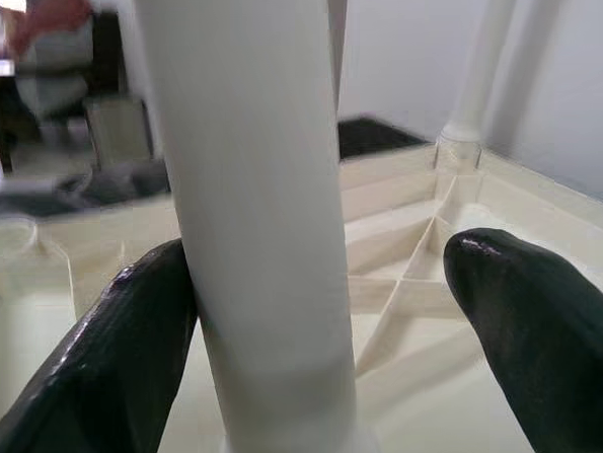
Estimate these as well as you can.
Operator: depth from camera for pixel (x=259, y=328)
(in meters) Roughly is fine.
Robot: 0.08 meters
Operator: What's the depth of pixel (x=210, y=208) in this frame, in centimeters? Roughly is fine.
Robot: 7 centimeters
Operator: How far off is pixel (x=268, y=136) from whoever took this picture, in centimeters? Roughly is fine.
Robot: 7 centimeters
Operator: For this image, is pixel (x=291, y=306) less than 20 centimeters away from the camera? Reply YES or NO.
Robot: YES
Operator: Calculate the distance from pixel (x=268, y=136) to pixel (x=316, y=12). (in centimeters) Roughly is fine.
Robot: 2 centimeters
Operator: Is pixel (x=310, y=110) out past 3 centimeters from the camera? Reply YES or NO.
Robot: YES
